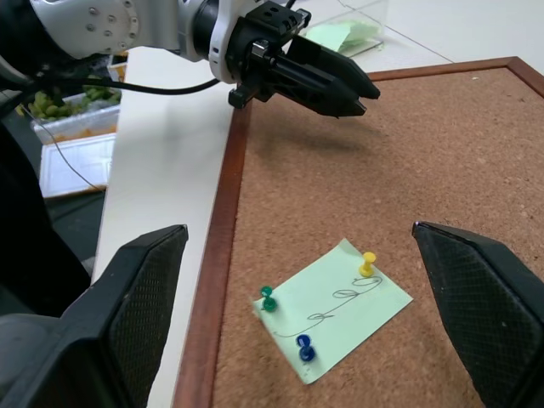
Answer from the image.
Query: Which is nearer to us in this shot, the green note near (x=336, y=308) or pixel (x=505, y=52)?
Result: The green note near (x=336, y=308).
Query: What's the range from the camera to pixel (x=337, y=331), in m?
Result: 0.160 m.
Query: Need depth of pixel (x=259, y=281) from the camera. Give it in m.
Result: 0.187 m.
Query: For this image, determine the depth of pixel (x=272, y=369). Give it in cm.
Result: 15.3 cm.
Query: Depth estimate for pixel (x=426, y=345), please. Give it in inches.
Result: 5.9 in.
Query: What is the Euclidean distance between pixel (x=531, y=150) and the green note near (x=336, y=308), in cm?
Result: 18.7 cm.
